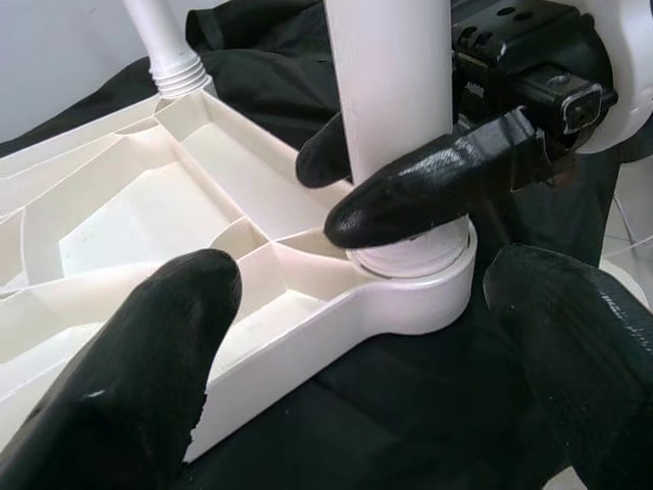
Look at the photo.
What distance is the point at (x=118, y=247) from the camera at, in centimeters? Estimated at 19.7 centimeters.
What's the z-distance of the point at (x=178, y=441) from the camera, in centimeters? About 6.7 centimeters.
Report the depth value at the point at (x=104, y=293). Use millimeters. Approximately 149 millimeters.
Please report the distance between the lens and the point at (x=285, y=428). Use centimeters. Somewhere near 12.3 centimeters.
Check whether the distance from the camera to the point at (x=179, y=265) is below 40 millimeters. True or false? False
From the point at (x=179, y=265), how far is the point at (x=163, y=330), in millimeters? Estimated: 18 millimeters.
